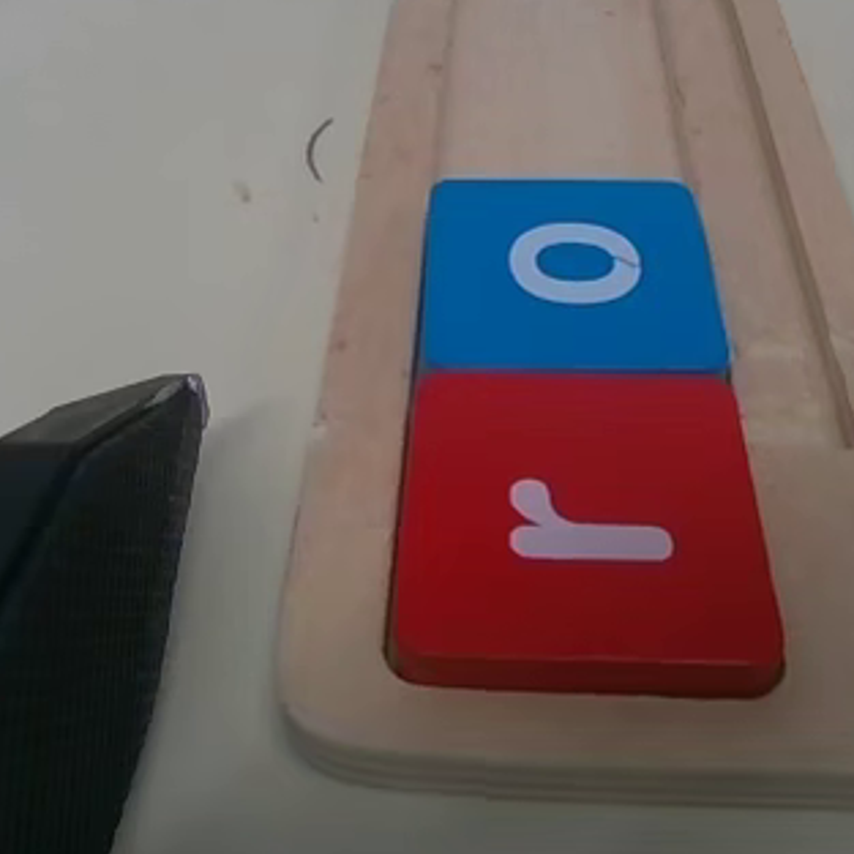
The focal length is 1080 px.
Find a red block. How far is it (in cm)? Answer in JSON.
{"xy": [579, 541], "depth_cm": 9.4}
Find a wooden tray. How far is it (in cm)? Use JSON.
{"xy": [579, 28], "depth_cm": 16.9}
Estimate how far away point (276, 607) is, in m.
0.097
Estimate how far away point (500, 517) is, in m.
0.096
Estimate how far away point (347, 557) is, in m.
0.097
